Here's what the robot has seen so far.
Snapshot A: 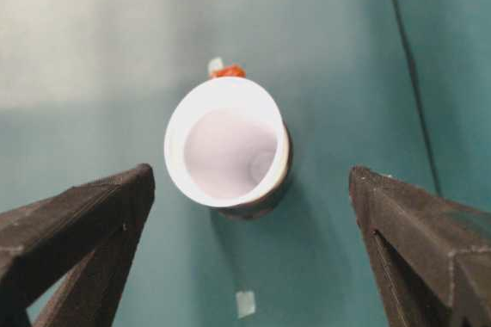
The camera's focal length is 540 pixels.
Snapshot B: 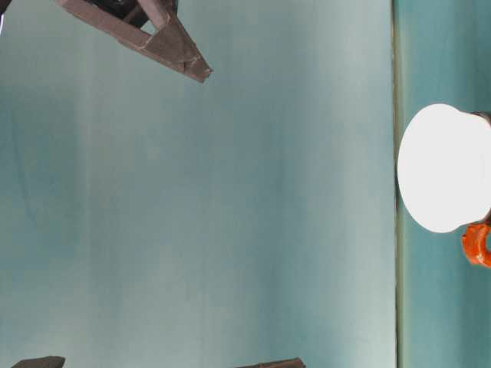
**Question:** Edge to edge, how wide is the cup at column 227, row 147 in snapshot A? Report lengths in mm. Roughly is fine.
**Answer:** approximately 78 millimetres

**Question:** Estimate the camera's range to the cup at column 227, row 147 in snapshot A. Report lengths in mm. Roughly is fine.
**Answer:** approximately 379 millimetres

